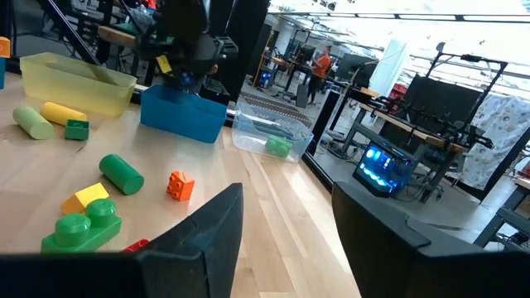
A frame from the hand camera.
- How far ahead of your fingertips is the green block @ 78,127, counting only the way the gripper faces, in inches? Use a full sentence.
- In the pointing direction, the distance still to close between the jaws and the green block @ 78,127 is 12.2 inches.
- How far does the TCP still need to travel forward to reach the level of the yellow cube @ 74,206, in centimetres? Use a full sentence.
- The axial distance from the jaws to the yellow cube @ 74,206 is 14.2 centimetres.
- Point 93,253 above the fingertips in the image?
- No.
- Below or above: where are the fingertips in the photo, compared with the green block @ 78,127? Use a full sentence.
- In the photo, the fingertips are below the green block @ 78,127.
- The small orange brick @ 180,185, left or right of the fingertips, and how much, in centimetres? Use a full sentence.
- The side-to-side move that centers the gripper on the small orange brick @ 180,185 is 12.0 centimetres left.
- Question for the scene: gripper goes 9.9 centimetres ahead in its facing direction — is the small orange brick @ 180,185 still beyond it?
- yes
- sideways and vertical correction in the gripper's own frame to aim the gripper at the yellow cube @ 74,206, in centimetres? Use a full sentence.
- In the end effector's frame, pointing the fingers straight at the yellow cube @ 74,206 calls for a shift of 20.2 centimetres left and 9.7 centimetres down.
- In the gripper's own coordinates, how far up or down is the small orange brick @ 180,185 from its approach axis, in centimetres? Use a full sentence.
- For the arm to point straight at the small orange brick @ 180,185, its up/down shift in gripper coordinates is 12.3 centimetres down.
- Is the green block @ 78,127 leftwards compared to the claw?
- yes
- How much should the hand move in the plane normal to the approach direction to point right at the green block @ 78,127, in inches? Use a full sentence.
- The sideways and vertical offset from the gripper's axis to the green block @ 78,127 is 11.7 inches left and 2.4 inches down.
